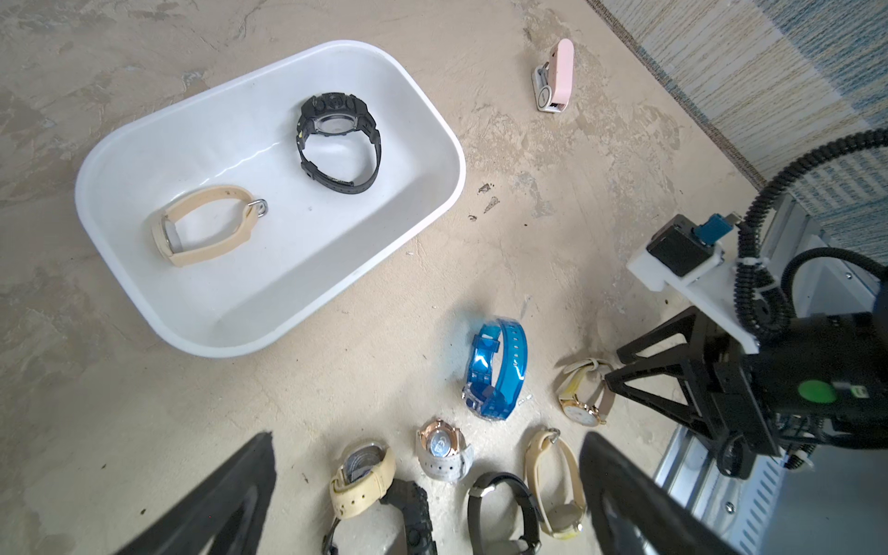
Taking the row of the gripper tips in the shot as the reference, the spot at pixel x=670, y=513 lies below it.
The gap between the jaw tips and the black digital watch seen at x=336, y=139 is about 11.0 inches.
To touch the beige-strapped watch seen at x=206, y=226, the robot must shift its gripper 7.1 inches left, 0.1 inches up and 7.0 inches forward.
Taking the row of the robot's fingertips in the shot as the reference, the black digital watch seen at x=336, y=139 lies above it.
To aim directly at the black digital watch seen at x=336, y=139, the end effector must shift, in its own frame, up.
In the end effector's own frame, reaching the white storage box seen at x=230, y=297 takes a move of 6.1 inches left, 1.6 inches down and 5.8 inches forward.
